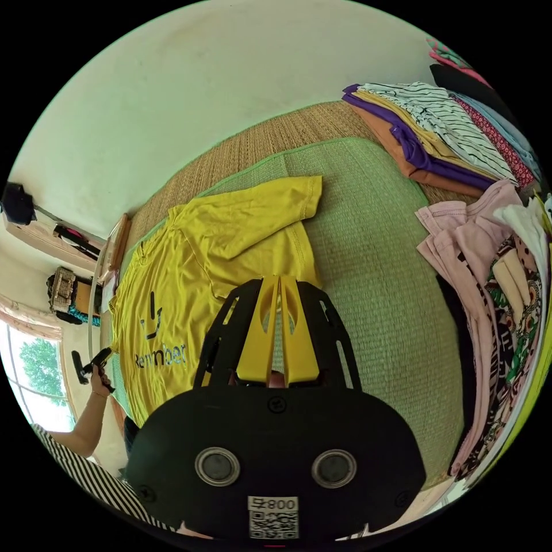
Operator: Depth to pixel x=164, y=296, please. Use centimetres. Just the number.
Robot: 36.2
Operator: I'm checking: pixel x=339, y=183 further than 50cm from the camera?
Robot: Nope.
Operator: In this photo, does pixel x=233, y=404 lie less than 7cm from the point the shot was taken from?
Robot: Yep.
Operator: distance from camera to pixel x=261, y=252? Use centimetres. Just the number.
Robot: 26.9
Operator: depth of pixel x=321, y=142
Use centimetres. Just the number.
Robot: 28.8
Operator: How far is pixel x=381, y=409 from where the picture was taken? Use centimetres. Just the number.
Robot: 4.0
